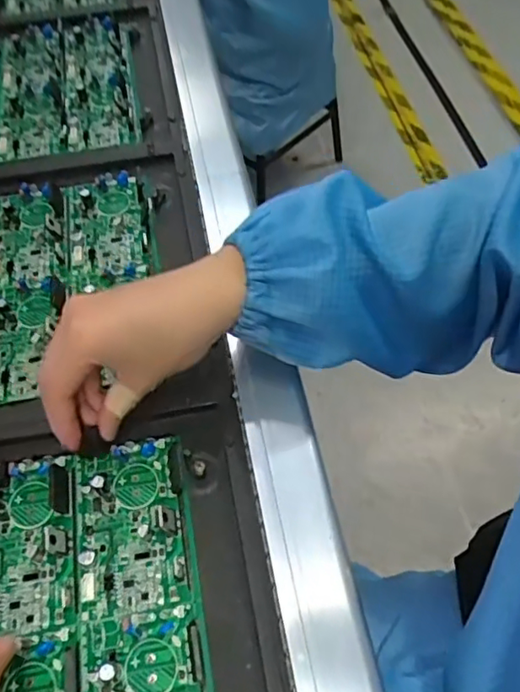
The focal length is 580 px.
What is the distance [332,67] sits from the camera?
53.17 inches

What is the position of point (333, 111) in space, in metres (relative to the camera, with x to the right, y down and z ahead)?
(0.192, -0.616, 1.519)

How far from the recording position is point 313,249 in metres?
0.338

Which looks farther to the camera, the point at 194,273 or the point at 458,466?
the point at 458,466

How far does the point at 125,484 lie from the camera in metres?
0.387

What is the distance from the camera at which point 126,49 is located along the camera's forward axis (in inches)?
25.20

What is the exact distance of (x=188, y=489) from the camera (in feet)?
1.261

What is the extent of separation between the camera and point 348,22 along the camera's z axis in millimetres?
2005

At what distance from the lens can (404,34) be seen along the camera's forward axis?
6.321ft

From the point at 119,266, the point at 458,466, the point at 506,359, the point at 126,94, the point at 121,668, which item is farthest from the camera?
the point at 458,466

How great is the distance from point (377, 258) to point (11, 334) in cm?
28.8

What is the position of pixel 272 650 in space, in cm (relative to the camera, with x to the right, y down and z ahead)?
(0.7, 17.8, 33.6)

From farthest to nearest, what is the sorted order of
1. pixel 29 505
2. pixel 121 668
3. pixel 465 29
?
1. pixel 465 29
2. pixel 29 505
3. pixel 121 668

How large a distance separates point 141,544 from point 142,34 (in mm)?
571

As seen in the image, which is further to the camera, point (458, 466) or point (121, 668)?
point (458, 466)

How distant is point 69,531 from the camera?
373 millimetres

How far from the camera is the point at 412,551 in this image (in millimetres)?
1119

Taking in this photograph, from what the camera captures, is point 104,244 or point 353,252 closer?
point 353,252

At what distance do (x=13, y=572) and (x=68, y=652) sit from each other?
62mm

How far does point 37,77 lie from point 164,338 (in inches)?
17.09

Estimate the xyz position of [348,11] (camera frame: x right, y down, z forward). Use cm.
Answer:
(30.7, -116.4, 201.4)

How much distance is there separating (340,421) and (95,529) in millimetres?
929
